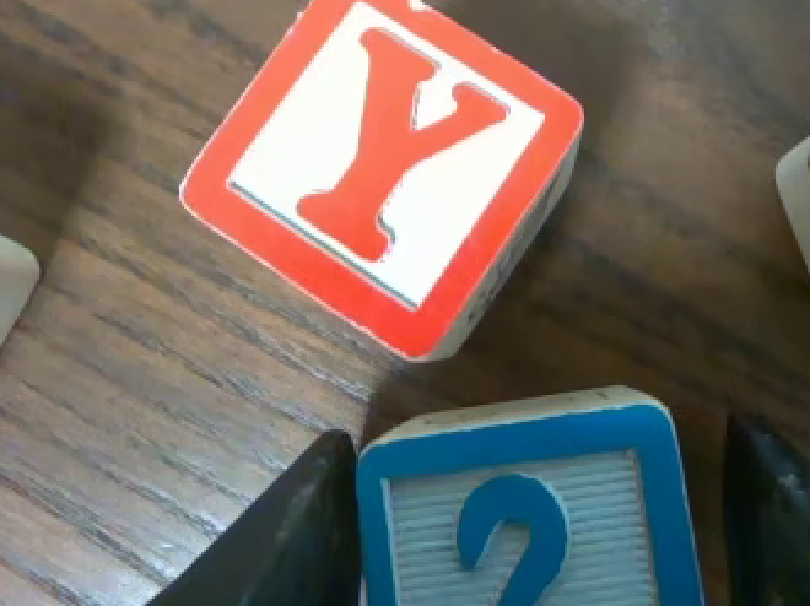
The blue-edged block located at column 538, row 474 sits 2.6 centimetres from the gripper's fingertips.
